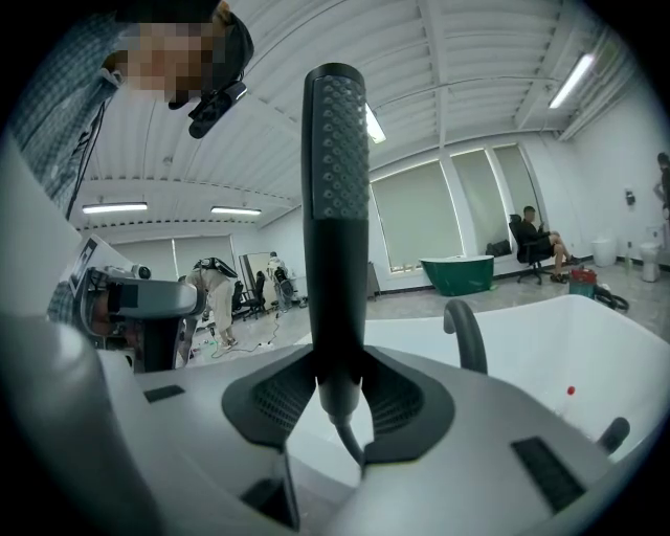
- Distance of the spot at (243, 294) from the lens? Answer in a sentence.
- I'd say 4.03 m.
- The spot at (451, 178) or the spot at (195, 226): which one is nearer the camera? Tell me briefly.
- The spot at (451, 178), it seems.
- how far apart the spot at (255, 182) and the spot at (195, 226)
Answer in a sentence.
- They're about 2.57 m apart.
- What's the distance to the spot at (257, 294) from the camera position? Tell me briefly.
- Around 3.81 m.
